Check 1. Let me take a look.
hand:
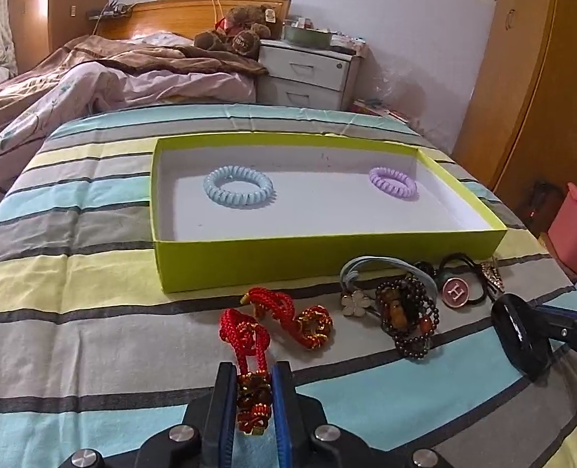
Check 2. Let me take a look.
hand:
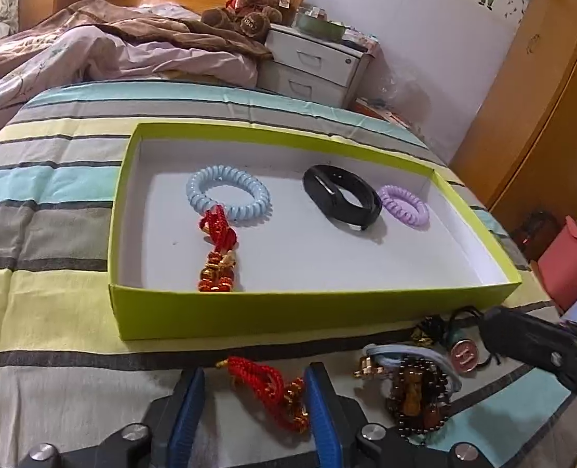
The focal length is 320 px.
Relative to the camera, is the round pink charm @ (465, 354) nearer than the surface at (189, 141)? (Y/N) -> Y.
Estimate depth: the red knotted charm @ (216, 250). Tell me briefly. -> That's 16.5 centimetres.
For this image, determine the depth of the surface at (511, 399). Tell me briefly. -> The surface at (511, 399) sits about 15.5 centimetres away.
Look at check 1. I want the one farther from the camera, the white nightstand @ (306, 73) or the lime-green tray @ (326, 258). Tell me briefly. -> the white nightstand
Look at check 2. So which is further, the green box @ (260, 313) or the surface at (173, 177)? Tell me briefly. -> The surface at (173, 177) is the more distant one.
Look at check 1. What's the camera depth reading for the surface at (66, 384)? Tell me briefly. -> I'd estimate 10.5 centimetres.
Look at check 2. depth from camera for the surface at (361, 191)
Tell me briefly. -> Roughly 25.7 centimetres from the viewpoint.
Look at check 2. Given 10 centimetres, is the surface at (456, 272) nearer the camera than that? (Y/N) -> N.
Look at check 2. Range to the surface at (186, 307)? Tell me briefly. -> It's roughly 10.9 centimetres from the lens.
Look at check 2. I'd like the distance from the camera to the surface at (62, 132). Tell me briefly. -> It's 22.6 centimetres away.
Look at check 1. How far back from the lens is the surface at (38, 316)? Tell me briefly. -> It's roughly 12.6 centimetres from the lens.
